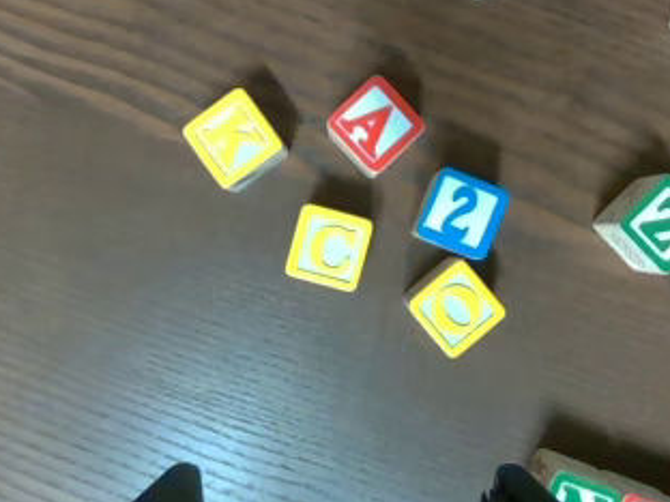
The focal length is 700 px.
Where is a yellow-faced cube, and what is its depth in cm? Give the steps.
Location: (454, 307)
Edges: (429, 276), (479, 337)
Apparent size = sqrt((479 - 429)**2 + (337 - 276)**2) = 79 px
True size ~ 3.2 cm
Depth = focal length * true size / apparent size = 700 * 3.2 / 79 = 28.4 cm
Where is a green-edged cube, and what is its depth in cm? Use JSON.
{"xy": [656, 224], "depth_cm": 27.9}
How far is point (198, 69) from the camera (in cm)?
30.8
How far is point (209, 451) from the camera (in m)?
0.315
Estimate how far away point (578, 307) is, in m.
0.311
